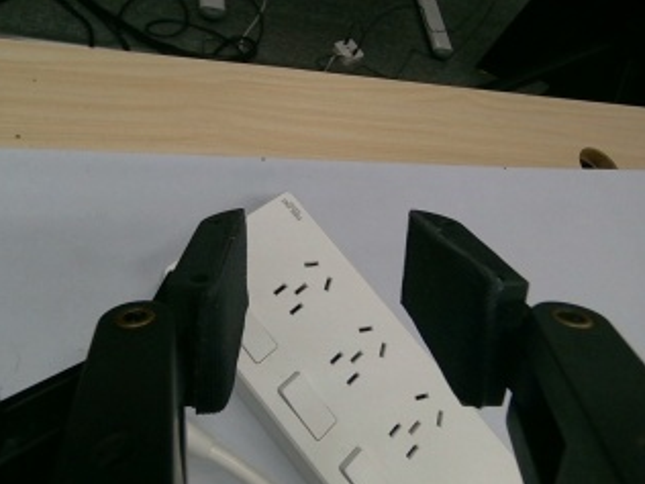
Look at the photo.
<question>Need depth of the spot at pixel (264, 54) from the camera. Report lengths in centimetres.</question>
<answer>114.2</answer>
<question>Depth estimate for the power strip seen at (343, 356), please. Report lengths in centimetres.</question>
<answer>22.2</answer>
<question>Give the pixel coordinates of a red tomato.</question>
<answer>no red tomato in view</answer>
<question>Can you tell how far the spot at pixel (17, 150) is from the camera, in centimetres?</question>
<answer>23.0</answer>
